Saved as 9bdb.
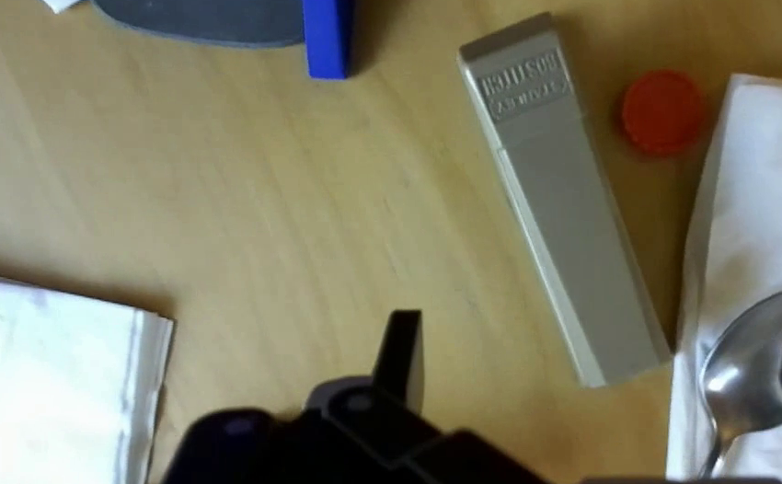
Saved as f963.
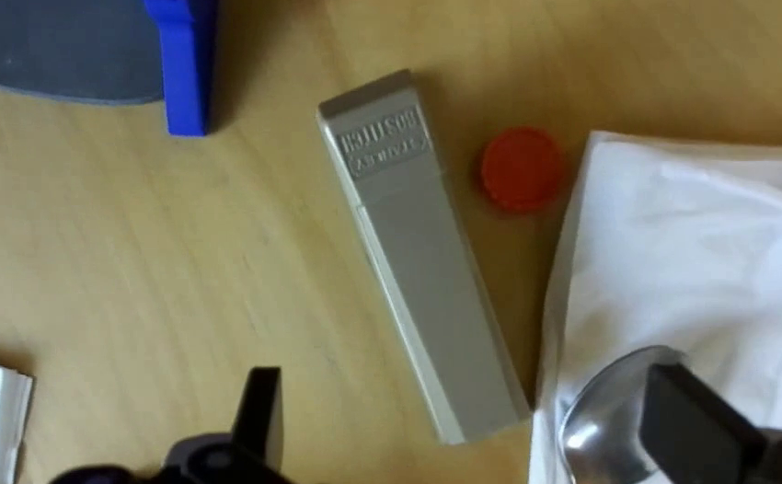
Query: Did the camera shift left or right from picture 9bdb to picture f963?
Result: right
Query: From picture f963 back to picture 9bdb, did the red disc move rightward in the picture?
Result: yes
